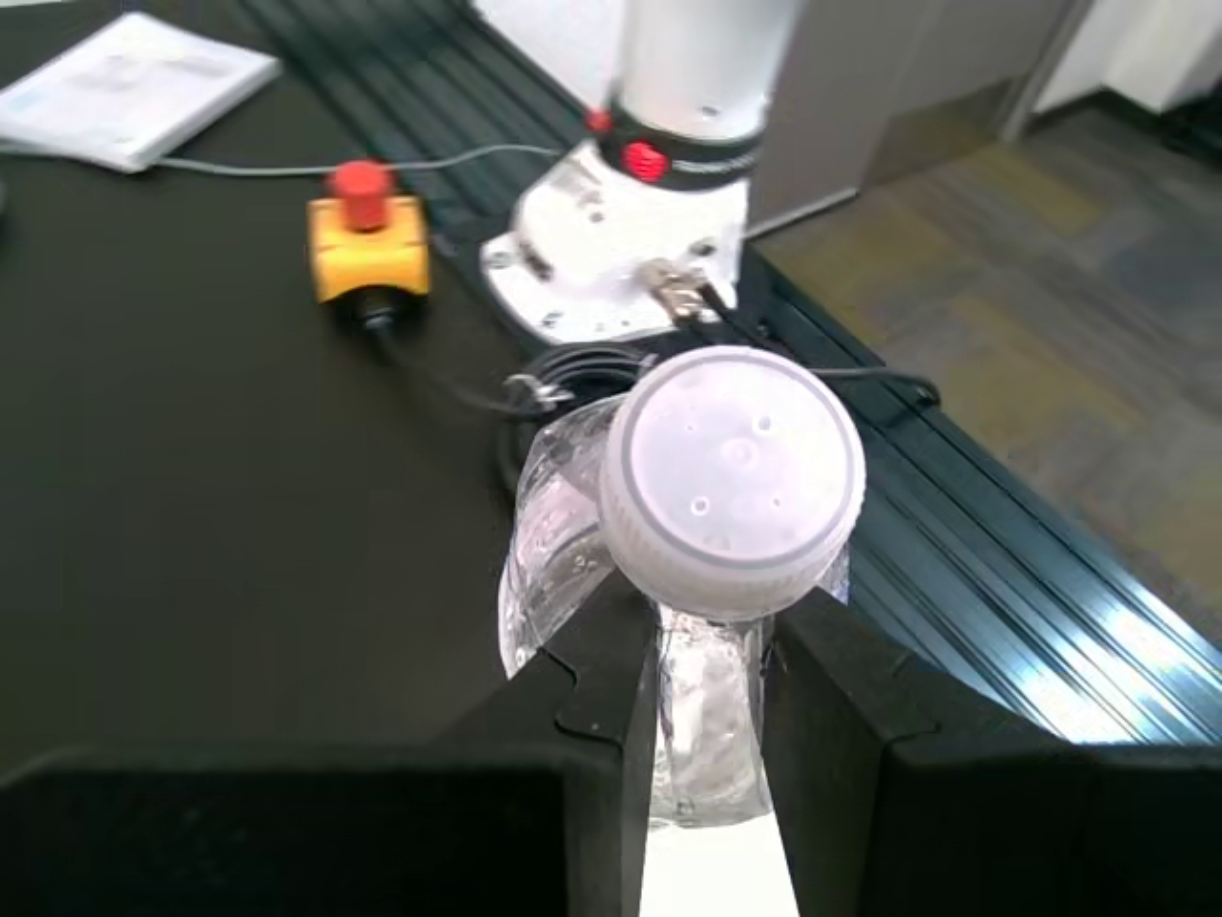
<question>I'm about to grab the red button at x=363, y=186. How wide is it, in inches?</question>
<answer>Roughly 1.5 inches.</answer>
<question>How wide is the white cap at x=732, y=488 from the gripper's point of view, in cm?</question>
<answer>Probably around 2.8 centimetres.</answer>
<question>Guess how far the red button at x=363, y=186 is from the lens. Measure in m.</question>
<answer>0.507 metres, roughly.</answer>
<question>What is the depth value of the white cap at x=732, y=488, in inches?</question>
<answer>3.1 inches.</answer>
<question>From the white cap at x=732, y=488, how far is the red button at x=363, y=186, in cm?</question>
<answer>Around 50.7 centimetres.</answer>
